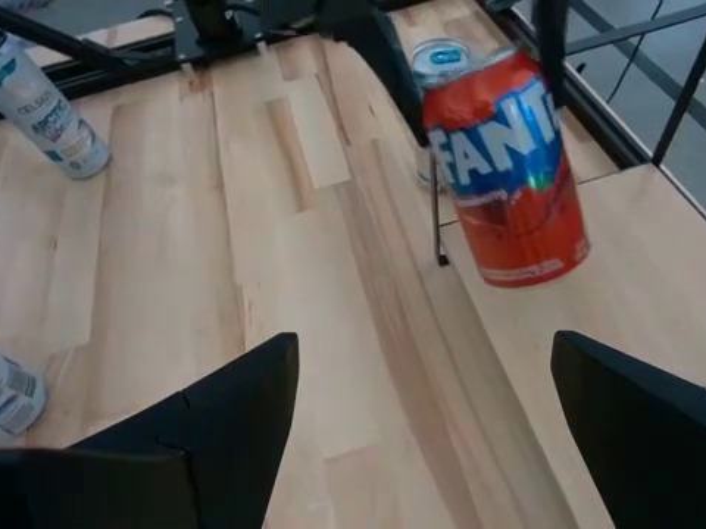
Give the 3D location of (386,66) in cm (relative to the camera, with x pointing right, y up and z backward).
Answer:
(1.7, 9.8, -23.3)

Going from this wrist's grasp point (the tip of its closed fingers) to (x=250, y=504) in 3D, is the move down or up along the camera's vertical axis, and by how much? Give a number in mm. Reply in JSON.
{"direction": "down", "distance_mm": 21}

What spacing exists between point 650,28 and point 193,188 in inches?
17.53

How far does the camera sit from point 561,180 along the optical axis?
23.6cm

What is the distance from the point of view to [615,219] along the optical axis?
1.187 ft

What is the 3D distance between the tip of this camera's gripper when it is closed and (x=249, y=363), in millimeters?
43

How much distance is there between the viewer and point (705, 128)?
153.0 cm

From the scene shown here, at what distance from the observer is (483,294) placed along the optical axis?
1.143 feet

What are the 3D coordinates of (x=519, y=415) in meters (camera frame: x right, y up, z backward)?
(0.122, -0.110, -0.336)

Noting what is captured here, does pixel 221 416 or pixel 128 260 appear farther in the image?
pixel 128 260

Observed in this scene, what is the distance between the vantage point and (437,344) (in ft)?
1.243

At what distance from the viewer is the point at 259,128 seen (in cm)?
57.6

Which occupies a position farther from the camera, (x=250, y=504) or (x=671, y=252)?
(x=671, y=252)

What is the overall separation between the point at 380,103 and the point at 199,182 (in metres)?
0.229

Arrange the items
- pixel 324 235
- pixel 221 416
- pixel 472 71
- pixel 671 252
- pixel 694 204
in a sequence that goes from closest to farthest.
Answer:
1. pixel 221 416
2. pixel 472 71
3. pixel 671 252
4. pixel 694 204
5. pixel 324 235

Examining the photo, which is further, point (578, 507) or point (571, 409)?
point (578, 507)

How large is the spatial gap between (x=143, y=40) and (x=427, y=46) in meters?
0.508

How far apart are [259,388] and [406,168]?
439 mm

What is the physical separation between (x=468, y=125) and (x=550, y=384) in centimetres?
18.2

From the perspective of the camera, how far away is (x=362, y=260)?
0.440 meters

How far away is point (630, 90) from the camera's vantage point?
170.4 cm

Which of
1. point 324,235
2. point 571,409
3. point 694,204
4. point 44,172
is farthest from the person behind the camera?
point 44,172

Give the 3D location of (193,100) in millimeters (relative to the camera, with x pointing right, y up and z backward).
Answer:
(-206, 214, -632)

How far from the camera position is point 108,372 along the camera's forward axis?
1.376 ft

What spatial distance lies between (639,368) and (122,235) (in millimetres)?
523

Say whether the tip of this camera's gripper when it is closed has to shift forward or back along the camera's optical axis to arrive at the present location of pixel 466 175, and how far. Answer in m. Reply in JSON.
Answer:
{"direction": "forward", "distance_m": 0.127}

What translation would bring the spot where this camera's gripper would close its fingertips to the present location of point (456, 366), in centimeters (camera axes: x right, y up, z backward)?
(6.3, -6.1, -25.7)
